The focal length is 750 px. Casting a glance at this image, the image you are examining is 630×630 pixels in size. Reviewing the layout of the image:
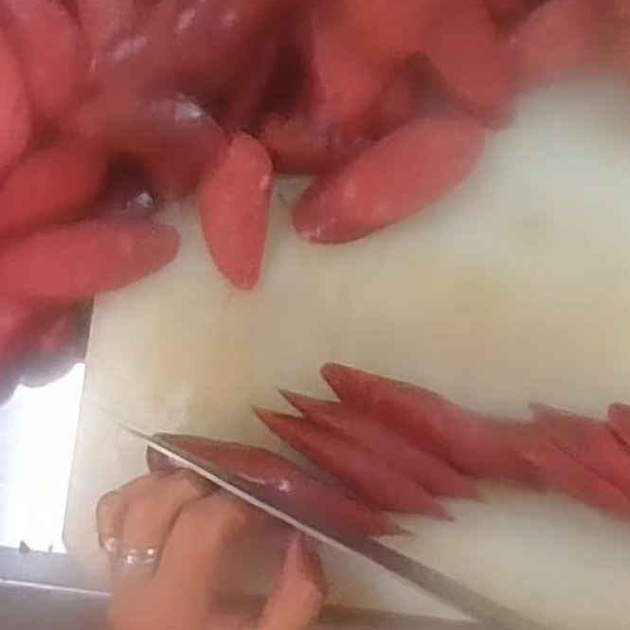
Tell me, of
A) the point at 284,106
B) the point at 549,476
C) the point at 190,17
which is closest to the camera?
the point at 549,476

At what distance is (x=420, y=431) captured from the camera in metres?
0.323

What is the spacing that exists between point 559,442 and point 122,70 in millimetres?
256

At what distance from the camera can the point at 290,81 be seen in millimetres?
379

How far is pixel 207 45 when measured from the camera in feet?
1.125

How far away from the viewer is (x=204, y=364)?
0.378 metres

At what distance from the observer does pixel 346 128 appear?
1.199ft

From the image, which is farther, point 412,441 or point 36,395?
point 36,395

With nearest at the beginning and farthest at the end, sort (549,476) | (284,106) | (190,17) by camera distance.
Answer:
(549,476)
(190,17)
(284,106)

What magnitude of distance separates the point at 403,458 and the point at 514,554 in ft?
0.221

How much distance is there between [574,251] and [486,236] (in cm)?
4.3

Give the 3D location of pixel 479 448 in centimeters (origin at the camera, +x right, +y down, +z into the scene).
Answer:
(7.2, 5.8, 31.7)

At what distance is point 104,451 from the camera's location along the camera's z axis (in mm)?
380

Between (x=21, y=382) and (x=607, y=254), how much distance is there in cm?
31.6

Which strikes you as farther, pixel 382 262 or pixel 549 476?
pixel 382 262

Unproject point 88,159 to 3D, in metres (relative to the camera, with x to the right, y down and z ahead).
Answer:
(-0.106, -0.073, 0.362)

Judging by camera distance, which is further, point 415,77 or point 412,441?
point 415,77

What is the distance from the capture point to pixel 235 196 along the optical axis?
0.372m

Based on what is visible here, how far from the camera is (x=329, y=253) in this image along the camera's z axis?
0.373 meters

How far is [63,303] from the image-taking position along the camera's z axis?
0.396m

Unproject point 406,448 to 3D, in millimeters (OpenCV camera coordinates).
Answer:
(41, 59, 321)

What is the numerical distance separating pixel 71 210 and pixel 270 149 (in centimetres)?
10.2

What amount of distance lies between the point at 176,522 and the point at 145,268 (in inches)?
5.74
